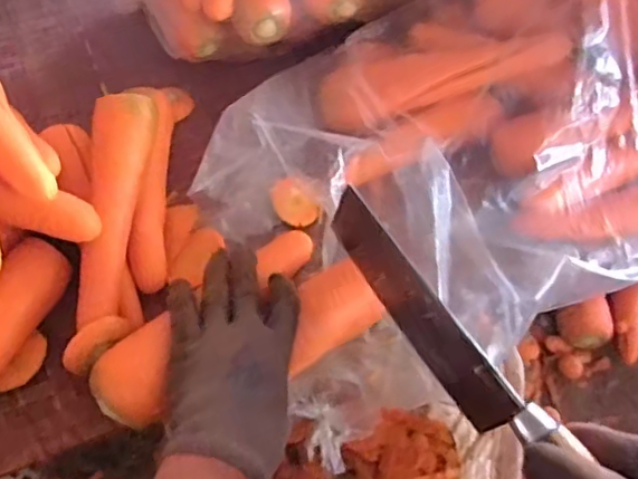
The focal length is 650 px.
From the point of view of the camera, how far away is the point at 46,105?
662 mm

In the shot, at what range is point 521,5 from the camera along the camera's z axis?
57.7 cm

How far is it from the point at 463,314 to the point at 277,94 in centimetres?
25.1

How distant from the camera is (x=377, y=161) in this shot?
51.5 cm

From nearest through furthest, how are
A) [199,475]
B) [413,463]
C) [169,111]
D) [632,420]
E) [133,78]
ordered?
[199,475] → [169,111] → [133,78] → [413,463] → [632,420]

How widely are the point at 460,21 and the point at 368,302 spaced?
295 millimetres

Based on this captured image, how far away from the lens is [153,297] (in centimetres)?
55.7

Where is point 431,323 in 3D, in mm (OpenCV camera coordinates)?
(70, 51, 427)

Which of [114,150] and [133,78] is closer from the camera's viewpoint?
[114,150]

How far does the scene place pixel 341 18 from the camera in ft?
2.016

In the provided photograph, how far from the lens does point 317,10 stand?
0.618 m

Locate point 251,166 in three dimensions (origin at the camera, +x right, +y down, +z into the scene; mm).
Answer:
(-62, -67, 579)

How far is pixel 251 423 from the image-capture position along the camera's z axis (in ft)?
1.458

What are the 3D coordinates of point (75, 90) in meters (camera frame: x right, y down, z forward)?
(-0.267, -0.163, 0.680)

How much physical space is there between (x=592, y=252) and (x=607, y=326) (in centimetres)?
34.5

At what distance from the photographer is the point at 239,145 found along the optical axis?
543 millimetres

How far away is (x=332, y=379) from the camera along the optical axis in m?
0.592

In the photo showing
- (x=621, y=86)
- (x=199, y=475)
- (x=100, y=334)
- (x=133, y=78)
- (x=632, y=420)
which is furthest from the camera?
(x=632, y=420)

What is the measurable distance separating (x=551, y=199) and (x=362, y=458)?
0.393 m

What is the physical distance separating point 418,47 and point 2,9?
0.531 meters

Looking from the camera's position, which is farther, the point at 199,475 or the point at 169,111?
the point at 169,111

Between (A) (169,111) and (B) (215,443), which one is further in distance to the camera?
(A) (169,111)

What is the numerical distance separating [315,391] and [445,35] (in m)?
0.352
